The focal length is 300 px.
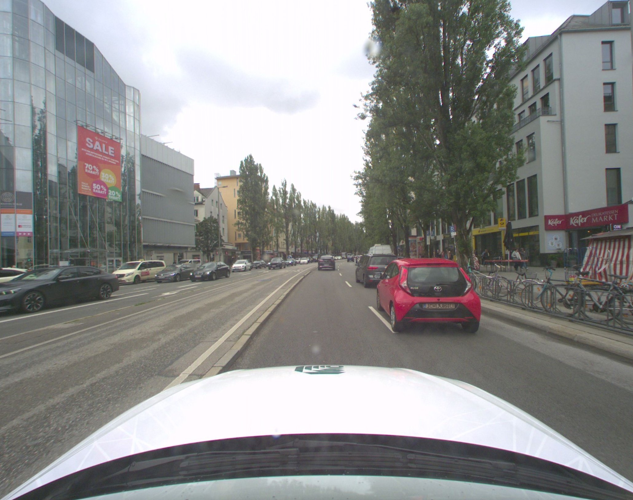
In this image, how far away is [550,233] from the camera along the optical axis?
24.4 meters

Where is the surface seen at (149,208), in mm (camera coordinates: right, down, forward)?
(-25480, -6278, 45292)

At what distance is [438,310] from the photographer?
5.48 m

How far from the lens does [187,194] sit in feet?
178

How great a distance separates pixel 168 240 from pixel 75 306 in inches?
1624

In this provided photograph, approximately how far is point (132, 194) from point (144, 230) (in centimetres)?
1014

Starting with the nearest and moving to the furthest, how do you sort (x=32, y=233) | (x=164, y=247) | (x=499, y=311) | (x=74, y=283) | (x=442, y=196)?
(x=499, y=311)
(x=74, y=283)
(x=442, y=196)
(x=32, y=233)
(x=164, y=247)

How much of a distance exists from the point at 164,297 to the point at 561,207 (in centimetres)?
2950

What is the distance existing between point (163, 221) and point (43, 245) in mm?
21617

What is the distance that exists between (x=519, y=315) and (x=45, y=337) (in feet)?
32.0

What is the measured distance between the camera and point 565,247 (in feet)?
80.0

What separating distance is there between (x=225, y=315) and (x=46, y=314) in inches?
271

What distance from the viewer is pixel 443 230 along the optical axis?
147ft

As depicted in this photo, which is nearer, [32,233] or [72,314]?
[72,314]

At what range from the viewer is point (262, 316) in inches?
275

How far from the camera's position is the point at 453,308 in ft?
17.9

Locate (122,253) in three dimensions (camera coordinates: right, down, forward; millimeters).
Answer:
(-22314, 408, 34050)

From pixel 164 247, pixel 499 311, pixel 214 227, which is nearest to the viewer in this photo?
pixel 499 311

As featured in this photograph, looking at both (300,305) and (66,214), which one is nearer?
(300,305)

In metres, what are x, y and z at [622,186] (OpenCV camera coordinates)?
(24.55, -5.03, 24.11)

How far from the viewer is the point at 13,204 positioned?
2495 cm

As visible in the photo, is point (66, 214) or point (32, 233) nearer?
point (32, 233)

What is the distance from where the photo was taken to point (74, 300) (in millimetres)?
11371
